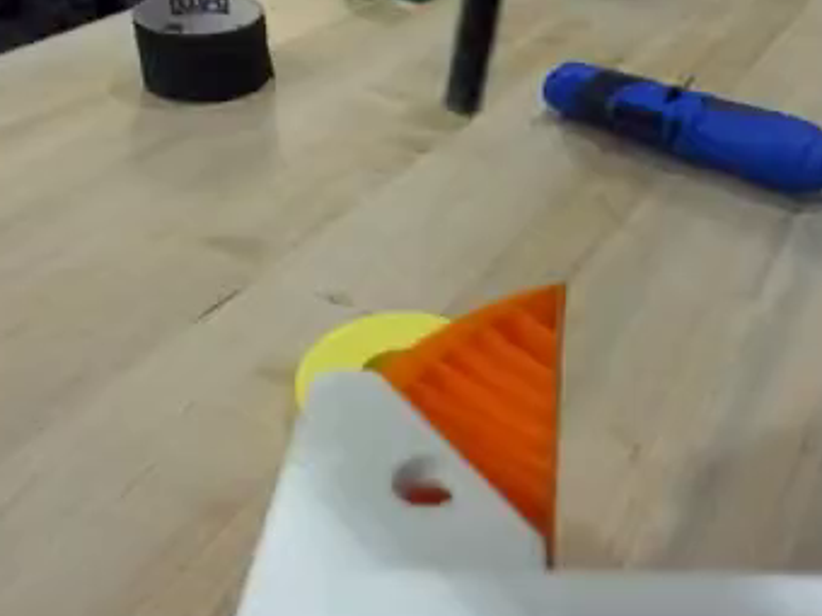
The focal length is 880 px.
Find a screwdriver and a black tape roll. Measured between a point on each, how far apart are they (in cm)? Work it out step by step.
Screwdriver: pixel (697, 129), depth ≈ 55.9 cm
Black tape roll: pixel (204, 44), depth ≈ 56.3 cm
Offset across the image ≈ 32.0 cm
Depth offset = 56.3 - 55.9 = 0.4 cm
Total distance = sqrt(offset across the image^2 + depth offset^2) = sqrt(32.0^2 + 0.4^2) = 32.0 cm
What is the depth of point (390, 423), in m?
0.141
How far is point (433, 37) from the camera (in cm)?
71.0
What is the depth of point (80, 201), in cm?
48.0
